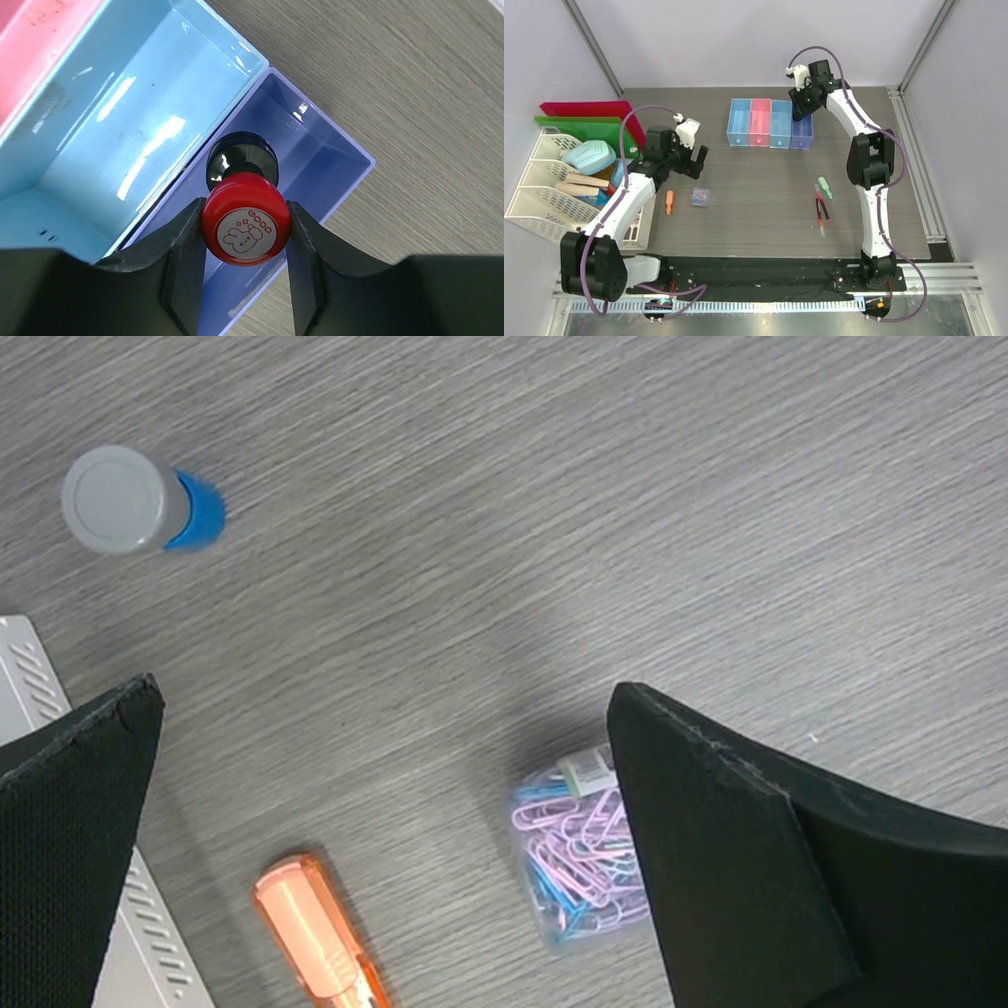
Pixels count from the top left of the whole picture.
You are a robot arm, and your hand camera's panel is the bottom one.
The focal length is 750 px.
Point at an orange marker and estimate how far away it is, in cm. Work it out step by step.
Position in the image: (322, 950)
Endpoints: (298, 978), (363, 945)
Span in the image = √((363 - 298)² + (978 - 945)²) = 73 px
Real span ≈ 2.5 cm
Distance from the camera = focal length · real span / span in the image = 750 · 2.5 / 73 = 25.7 cm
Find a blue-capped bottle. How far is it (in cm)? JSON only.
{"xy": [138, 502], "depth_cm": 21.5}
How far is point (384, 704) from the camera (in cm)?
27.5
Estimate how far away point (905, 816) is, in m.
0.08
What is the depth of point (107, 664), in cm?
28.4
